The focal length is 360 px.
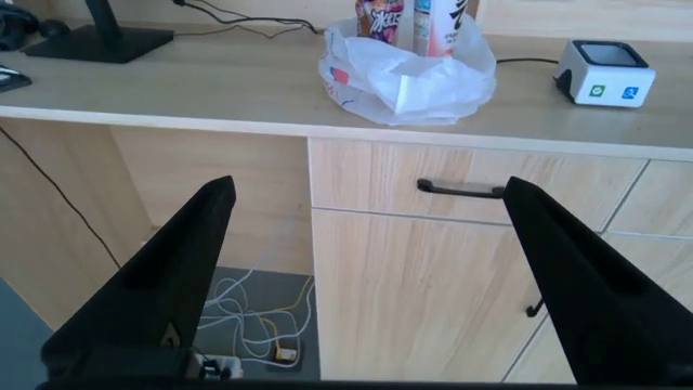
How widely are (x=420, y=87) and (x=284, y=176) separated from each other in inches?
27.09

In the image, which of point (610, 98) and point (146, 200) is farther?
point (146, 200)

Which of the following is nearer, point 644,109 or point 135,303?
point 135,303

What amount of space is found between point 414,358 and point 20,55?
922mm

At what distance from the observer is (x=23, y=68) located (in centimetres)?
56.7

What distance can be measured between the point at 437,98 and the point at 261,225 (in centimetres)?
87.9

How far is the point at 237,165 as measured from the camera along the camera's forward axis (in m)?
0.999

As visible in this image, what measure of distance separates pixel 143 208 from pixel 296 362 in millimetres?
687

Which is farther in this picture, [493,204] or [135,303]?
[493,204]

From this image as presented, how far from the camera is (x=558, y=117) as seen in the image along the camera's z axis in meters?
0.457

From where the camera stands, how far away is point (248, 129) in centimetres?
44.2

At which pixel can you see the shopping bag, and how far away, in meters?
[406,75], 0.369 meters

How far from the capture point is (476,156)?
44.0 cm

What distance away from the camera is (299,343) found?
1.103m

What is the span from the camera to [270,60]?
1.995ft

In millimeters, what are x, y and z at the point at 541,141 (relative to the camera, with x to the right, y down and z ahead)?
(225, -75, 415)

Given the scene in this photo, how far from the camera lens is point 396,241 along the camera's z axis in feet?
1.790

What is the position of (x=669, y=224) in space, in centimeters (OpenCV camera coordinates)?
(42.2, 2.5, 47.1)
